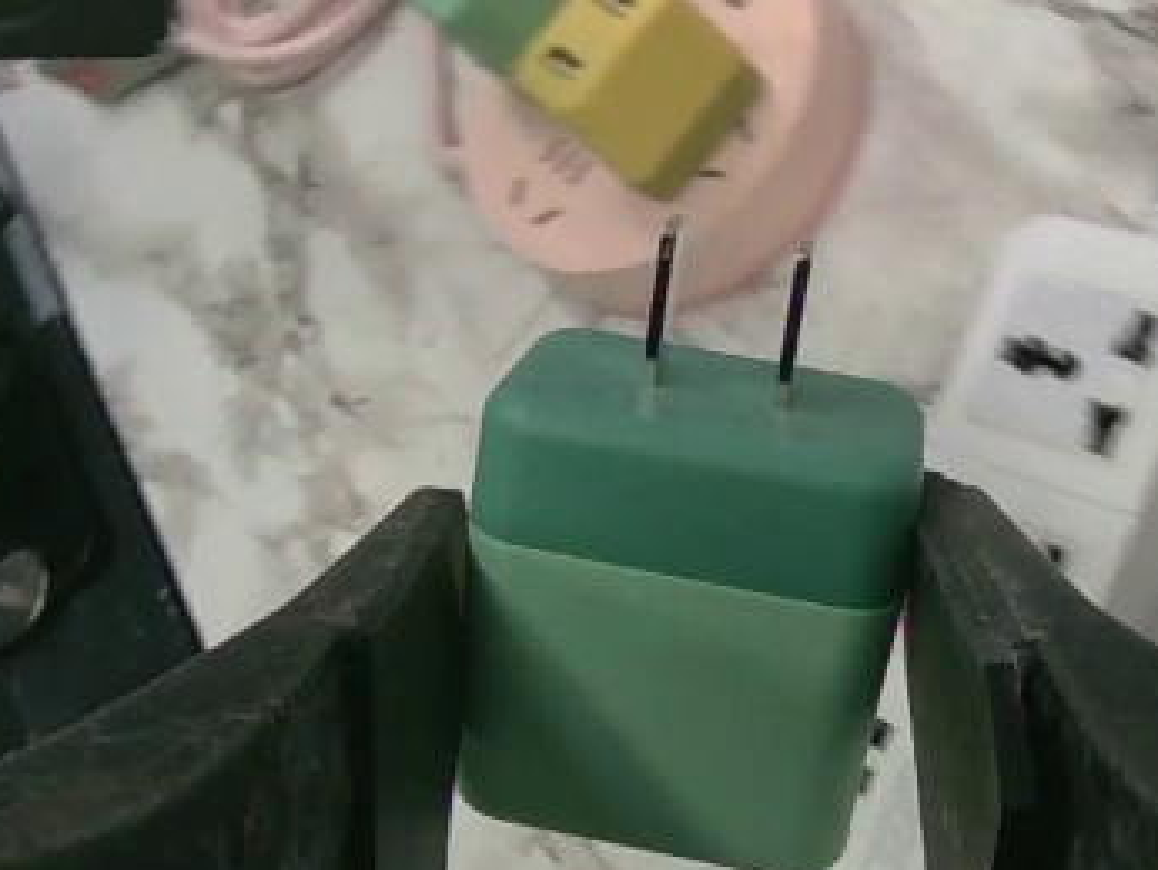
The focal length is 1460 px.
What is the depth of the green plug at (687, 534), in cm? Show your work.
Physical size ≈ 4.7 cm
Opposite edges: (636, 845), (718, 353)
Size in pixels = √((718 − 636)² + (845 − 353)²) = 499 px
Distance from the camera = focal length × physical size / size in pixels = 1460 × 4.7 / 499 = 13.8 cm
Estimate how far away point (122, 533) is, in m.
0.45
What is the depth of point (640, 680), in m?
0.13
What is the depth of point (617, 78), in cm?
32.3
